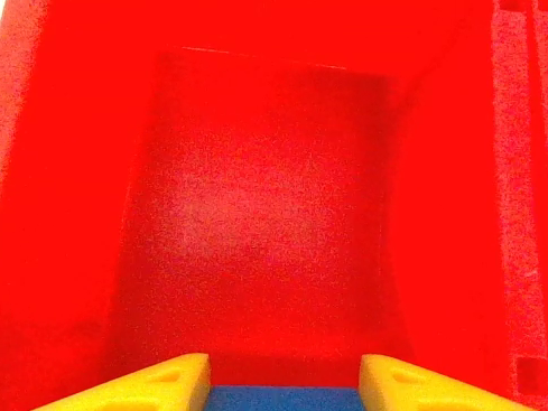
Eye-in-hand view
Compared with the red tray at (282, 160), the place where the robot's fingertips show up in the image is lower.
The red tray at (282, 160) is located 9.7 cm from the end effector's fingertips.
